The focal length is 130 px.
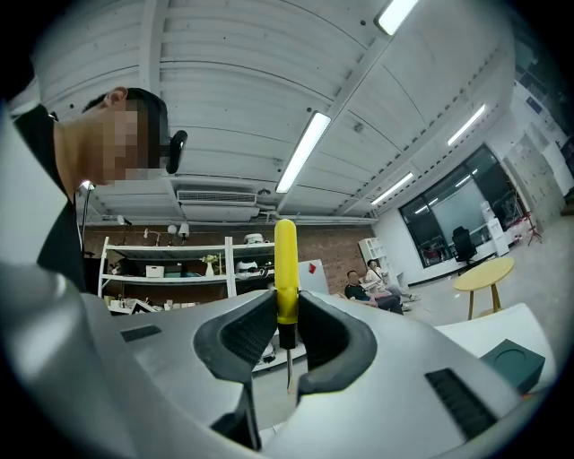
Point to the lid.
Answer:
[514,359]

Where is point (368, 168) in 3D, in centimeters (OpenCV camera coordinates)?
(169.8, -120.9, 252.3)

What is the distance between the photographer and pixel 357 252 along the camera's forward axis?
3.875 metres

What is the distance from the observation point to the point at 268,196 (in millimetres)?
2807

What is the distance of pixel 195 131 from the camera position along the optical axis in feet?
4.157

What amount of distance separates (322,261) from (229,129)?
3.193 m

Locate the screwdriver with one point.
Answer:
[286, 278]

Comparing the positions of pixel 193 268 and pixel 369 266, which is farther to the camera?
pixel 369 266

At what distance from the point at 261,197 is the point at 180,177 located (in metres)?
1.553

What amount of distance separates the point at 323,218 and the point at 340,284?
172.5 cm

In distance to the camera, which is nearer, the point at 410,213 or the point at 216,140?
the point at 216,140

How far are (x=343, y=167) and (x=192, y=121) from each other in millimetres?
2510

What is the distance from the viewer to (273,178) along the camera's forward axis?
2.364 meters

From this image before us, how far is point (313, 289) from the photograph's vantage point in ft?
6.940

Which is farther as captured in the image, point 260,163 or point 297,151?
point 260,163

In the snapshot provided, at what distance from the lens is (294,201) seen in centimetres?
316.7

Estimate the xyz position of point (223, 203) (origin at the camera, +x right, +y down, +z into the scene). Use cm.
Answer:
(-111.6, -38.0, 221.4)

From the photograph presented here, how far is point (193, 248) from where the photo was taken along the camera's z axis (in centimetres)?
171.0

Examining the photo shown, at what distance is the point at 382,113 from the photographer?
1397 millimetres
